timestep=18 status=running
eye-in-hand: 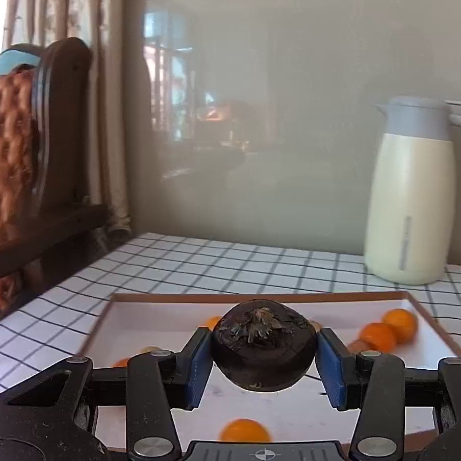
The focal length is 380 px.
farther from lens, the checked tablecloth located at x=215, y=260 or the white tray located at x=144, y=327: checked tablecloth
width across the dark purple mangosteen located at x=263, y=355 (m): 0.038
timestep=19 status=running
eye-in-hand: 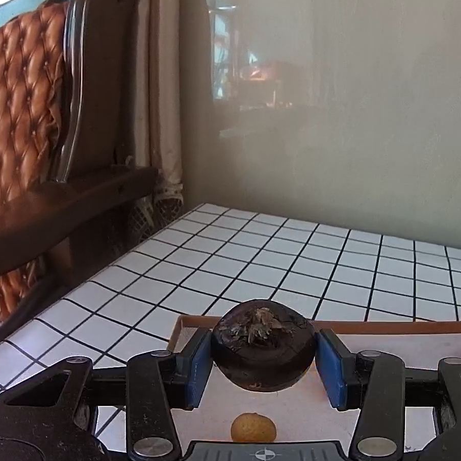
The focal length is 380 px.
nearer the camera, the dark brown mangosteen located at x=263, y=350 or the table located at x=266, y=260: dark brown mangosteen
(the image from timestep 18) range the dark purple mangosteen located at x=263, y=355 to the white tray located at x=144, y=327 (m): 0.303
